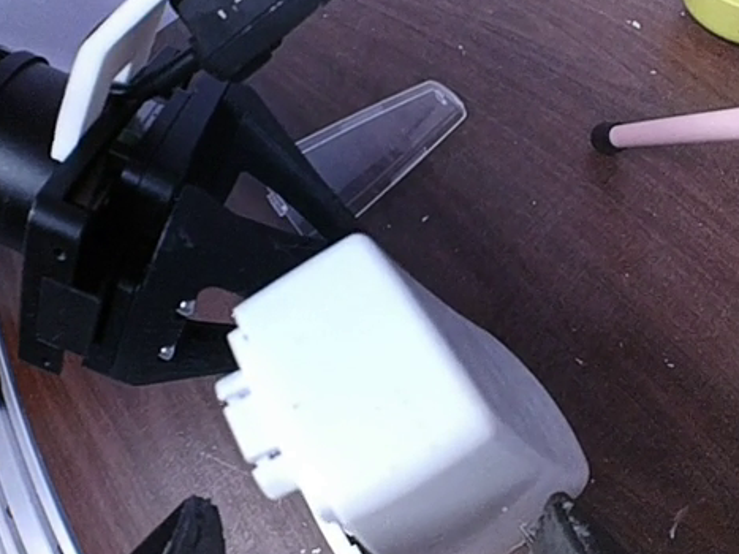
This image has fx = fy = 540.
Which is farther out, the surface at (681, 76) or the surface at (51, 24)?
For the surface at (681, 76) versus the surface at (51, 24), the deeper object is the surface at (51, 24).
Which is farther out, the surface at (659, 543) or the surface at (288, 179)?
For the surface at (659, 543) versus the surface at (288, 179), the deeper object is the surface at (659, 543).
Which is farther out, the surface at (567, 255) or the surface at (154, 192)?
For the surface at (567, 255) versus the surface at (154, 192), the deeper object is the surface at (567, 255).
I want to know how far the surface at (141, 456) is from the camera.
The surface at (141, 456) has a depth from the camera of 28.2 centimeters.
